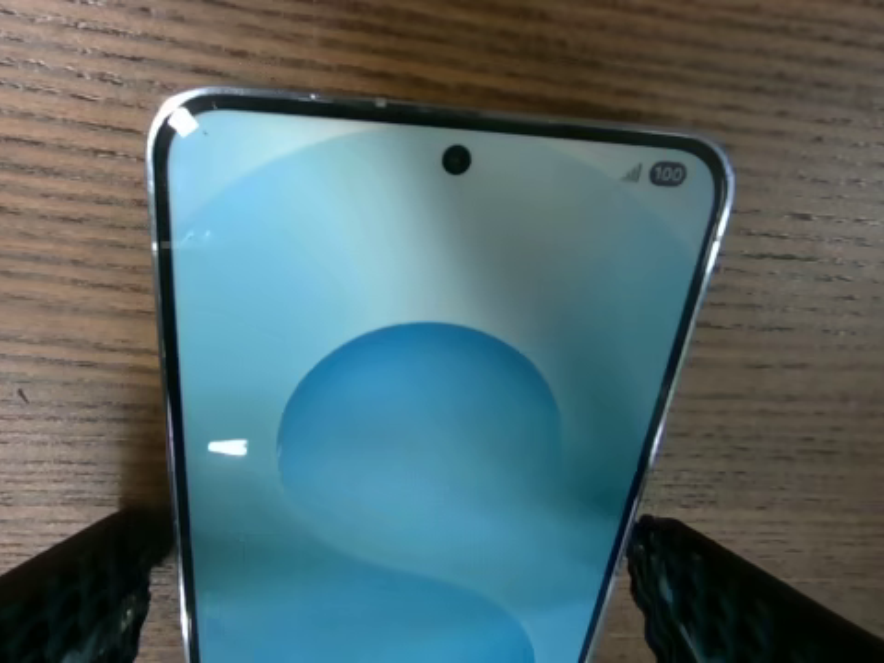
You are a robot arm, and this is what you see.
> fingers to the phone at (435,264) how far
In inches, please. Roughly is fine. Reply in plain English.
Estimated at 2 inches.
